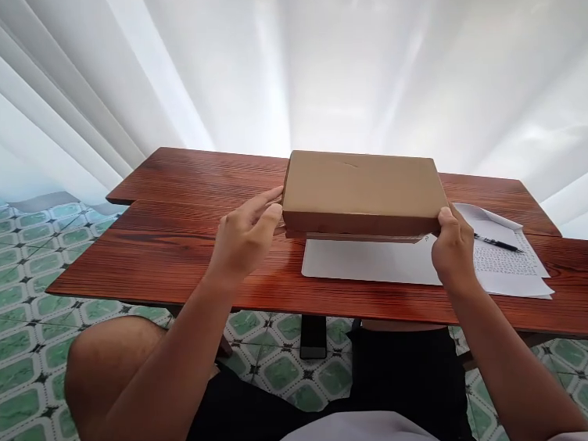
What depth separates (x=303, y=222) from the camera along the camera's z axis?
1.060 feet

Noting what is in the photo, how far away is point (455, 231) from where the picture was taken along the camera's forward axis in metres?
0.26

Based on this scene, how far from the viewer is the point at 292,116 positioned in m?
0.57

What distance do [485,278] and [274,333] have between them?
65.3 centimetres

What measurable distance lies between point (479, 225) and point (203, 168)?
2.043ft

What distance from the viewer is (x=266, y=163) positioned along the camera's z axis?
1.769 feet

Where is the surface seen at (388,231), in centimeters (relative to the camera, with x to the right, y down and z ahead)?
(12.8, 2.0, 31.9)

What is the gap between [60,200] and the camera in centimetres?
121.7

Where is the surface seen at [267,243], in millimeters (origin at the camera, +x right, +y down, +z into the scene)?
(-25, 29, 247)

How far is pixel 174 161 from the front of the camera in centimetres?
62.9

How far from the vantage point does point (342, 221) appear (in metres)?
0.31

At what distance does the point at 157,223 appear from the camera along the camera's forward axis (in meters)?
0.48

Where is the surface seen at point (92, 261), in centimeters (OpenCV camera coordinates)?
(-32.3, 8.9, 44.9)

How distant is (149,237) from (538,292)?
690 millimetres

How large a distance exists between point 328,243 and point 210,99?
51.6 centimetres

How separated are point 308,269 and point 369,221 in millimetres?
164

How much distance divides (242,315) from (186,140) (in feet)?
2.40

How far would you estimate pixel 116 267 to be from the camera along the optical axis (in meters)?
0.43
